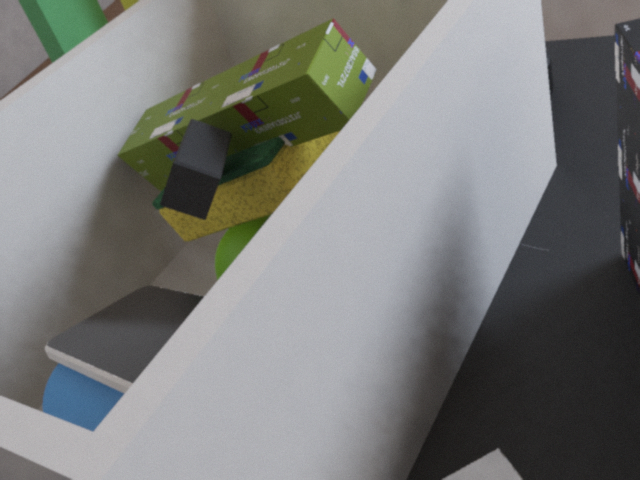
[request] Depth reading at the spot at (389, 84) in centimetres? A rough figure will do. Don't use digits.
[reply] Thirty-one centimetres.
[request] Depth reading at the box at (260, 100) in centimetres? A rough figure will do. Don't use digits.
[reply] Thirty-nine centimetres.
[request] Depth reading at the block at (196, 170) in centimetres? A rough figure will do. Don't use digits.
[reply] Thirty-six centimetres.
[request] Depth reading at the spot at (401, 222) in centimetres? A rough figure will do. Don't use digits.
[reply] Thirty-two centimetres.
